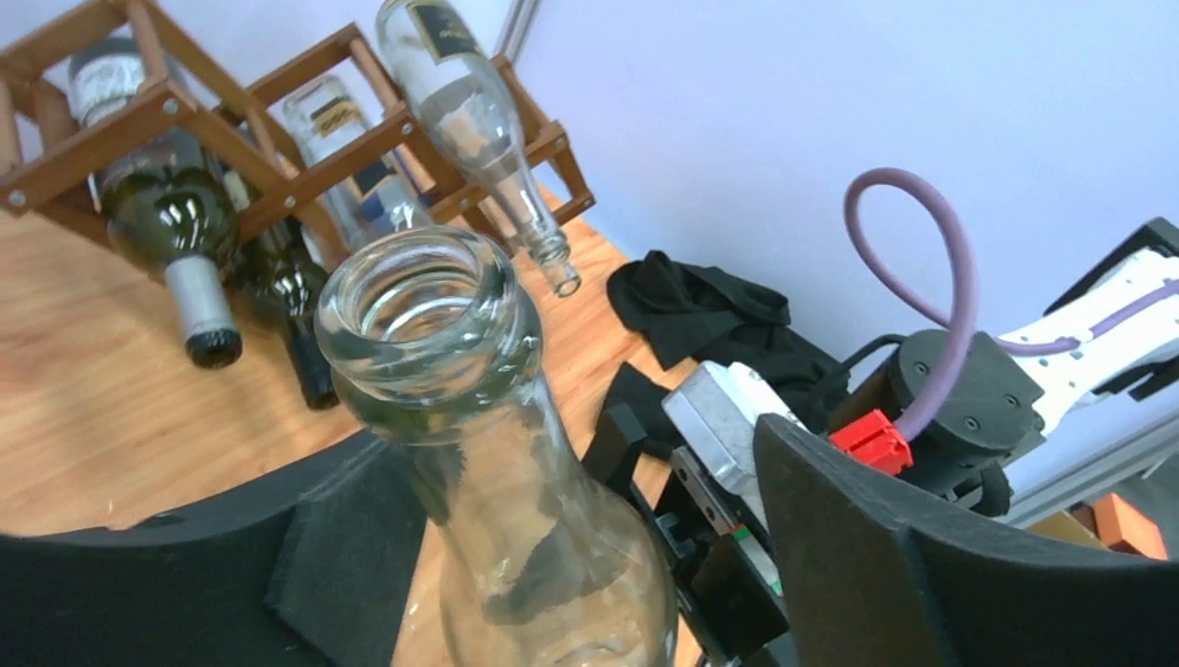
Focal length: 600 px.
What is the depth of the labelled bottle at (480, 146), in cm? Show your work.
Real span: about 6.5 cm
Edges: (454, 164), (518, 120)
Span in pixels = sqrt((518 - 454)^2 + (164 - 120)^2) = 78 px
Depth = focal length * real span / span in pixels = 600 * 6.5 / 78 = 50.0 cm
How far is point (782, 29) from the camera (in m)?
0.747
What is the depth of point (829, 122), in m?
0.765
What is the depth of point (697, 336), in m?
0.792
